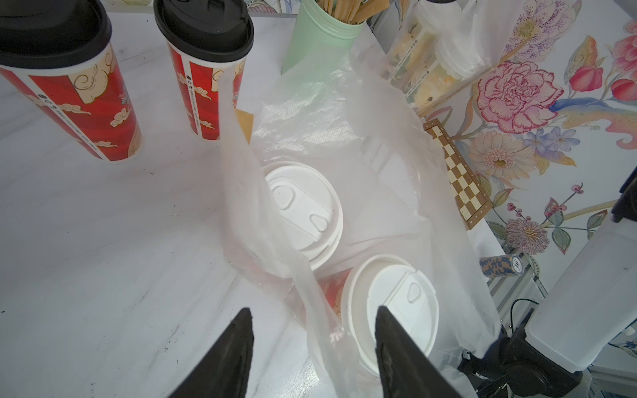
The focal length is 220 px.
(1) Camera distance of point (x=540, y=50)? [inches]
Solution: 17.4 inches
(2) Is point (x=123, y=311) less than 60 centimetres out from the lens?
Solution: yes
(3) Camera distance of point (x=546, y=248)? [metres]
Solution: 0.525 metres
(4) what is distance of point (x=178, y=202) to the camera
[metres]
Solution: 0.307 metres
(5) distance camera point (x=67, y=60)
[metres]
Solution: 0.163 metres
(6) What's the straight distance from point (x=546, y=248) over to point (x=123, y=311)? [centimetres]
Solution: 80.9 centimetres
